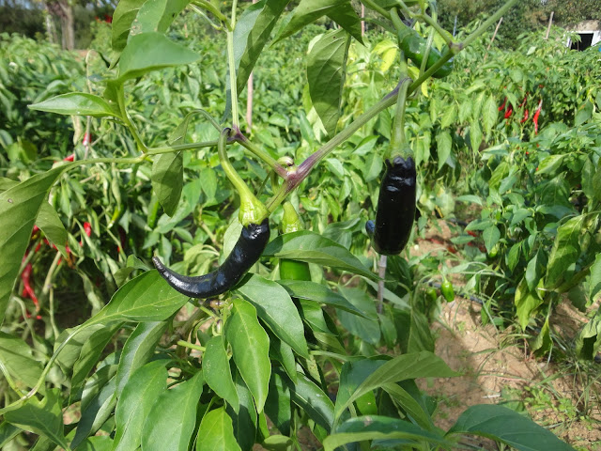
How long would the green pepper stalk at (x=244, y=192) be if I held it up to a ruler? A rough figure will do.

52 mm.

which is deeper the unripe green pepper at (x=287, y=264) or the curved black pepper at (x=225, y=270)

The unripe green pepper.

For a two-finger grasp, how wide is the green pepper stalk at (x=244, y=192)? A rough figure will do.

7 mm.

